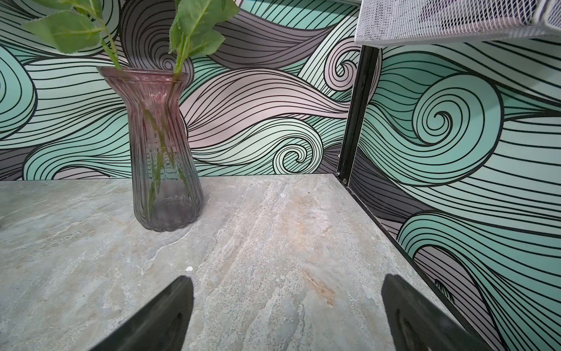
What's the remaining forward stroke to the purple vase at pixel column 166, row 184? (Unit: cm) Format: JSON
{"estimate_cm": 19.0}
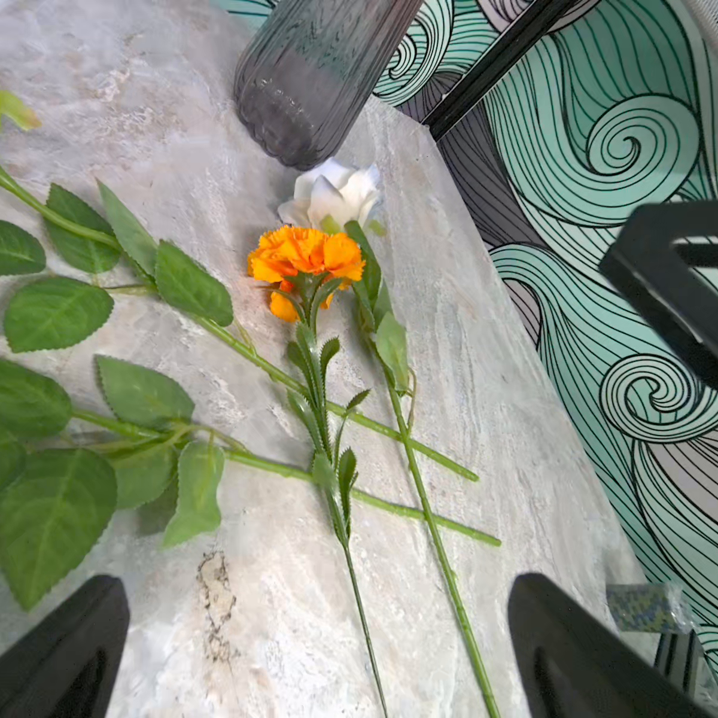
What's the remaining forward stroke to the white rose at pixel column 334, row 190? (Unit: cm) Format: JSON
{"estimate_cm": 24.7}
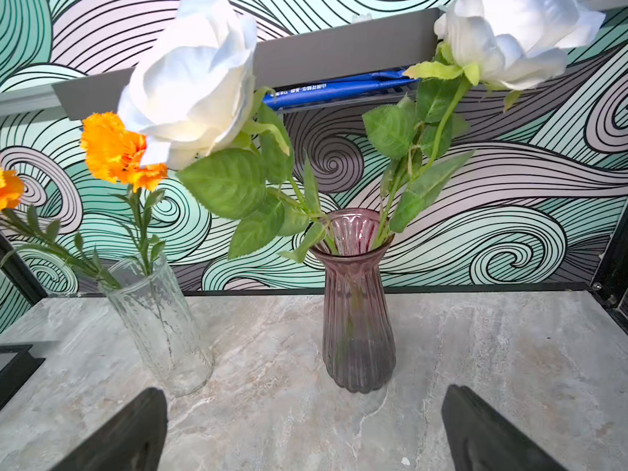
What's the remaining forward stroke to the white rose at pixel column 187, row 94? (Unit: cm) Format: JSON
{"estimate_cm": 8.8}
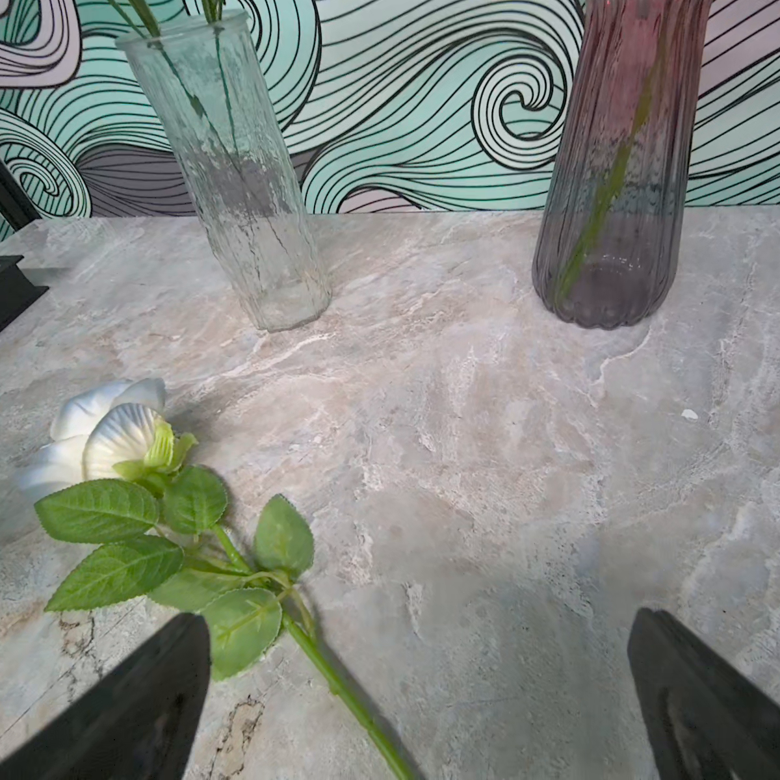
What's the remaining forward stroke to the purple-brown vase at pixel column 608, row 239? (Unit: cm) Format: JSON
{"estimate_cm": 23.7}
